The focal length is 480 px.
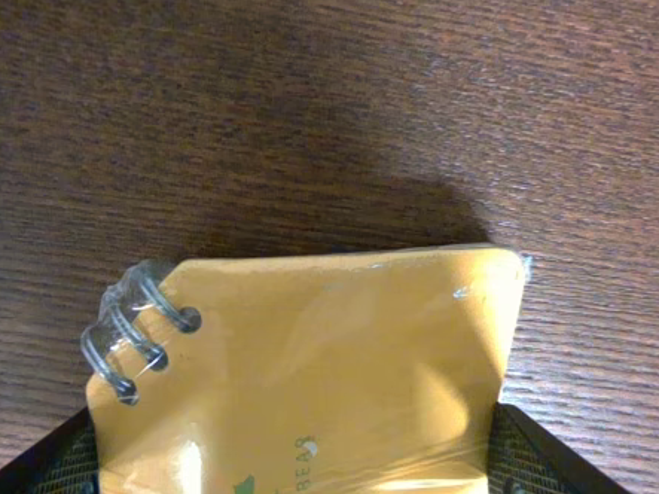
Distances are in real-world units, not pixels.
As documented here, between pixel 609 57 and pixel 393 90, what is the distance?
4.4 centimetres

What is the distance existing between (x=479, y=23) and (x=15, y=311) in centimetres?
10.6

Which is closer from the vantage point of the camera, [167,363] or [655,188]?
[167,363]

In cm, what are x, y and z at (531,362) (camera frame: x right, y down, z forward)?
(4.4, 2.5, 10.8)

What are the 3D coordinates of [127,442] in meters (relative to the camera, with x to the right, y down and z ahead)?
(-0.035, 0.034, 0.082)

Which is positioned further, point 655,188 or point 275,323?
point 655,188

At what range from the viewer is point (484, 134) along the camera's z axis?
0.098 meters

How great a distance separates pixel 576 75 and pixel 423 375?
0.218ft

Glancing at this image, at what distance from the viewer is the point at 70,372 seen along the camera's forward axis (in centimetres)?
9.5

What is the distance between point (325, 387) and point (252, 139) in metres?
0.048

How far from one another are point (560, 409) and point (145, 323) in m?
0.092

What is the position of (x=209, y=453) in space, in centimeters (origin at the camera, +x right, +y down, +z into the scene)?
(-2.1, 3.6, 8.4)

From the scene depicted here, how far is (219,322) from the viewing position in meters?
0.082

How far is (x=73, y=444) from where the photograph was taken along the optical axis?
0.071 metres

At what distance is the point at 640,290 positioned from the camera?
10.9 centimetres

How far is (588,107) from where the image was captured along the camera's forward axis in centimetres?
9.9

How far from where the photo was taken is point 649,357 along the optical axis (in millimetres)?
112

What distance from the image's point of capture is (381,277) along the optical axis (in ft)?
0.278

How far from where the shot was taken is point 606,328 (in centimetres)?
10.9
